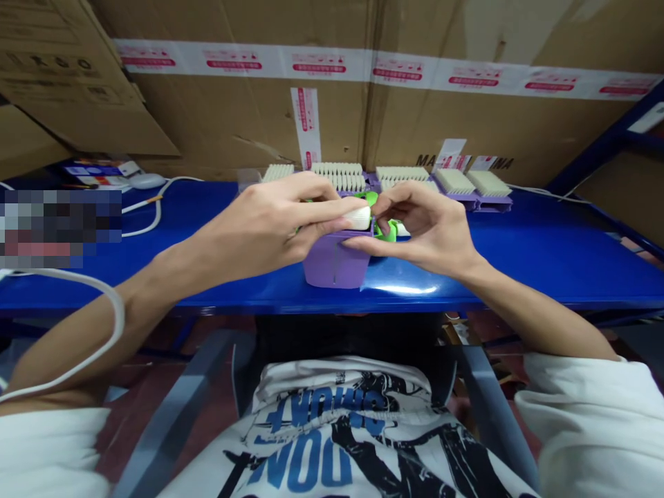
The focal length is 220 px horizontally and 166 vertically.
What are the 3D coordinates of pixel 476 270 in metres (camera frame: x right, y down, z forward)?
(0.133, 0.026, 0.188)

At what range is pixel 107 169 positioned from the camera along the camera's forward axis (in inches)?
18.75

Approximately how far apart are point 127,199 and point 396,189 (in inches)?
23.74

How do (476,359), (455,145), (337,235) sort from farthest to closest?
1. (455,145)
2. (476,359)
3. (337,235)

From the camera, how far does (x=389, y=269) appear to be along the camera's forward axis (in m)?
0.380

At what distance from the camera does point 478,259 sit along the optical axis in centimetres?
18.8

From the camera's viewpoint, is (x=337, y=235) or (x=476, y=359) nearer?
(x=337, y=235)

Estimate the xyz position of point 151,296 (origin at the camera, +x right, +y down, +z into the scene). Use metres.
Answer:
(-0.124, 0.044, 0.158)

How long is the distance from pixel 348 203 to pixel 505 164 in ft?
1.750

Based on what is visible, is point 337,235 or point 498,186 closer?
point 337,235

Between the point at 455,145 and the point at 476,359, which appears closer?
the point at 476,359

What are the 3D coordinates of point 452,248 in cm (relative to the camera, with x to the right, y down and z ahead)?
(10.4, -0.1, 17.8)

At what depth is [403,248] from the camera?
0.182 m

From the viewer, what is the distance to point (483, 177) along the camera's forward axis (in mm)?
446

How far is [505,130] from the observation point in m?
0.393

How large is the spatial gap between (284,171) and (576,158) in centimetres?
64.1

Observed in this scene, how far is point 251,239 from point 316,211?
4.9 cm

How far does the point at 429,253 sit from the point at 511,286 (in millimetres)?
103

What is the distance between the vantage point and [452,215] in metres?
0.167

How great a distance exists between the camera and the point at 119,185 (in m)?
0.499

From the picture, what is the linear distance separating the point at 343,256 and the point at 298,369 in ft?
1.135

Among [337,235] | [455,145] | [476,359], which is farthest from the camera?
[455,145]

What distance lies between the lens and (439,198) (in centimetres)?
16.5
